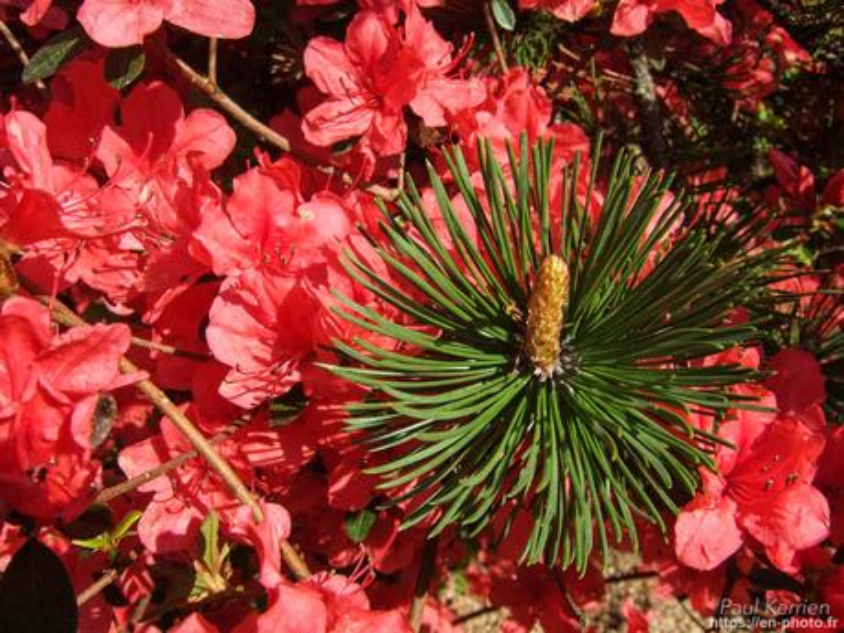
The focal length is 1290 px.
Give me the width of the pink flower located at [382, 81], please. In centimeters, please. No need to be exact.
About 5 centimeters, judging by the image.
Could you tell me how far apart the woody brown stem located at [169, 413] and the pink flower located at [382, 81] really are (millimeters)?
Close to 134 millimeters.
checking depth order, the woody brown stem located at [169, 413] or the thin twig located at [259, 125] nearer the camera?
The woody brown stem, I think.
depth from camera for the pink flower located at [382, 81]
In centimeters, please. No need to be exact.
Around 40 centimeters.
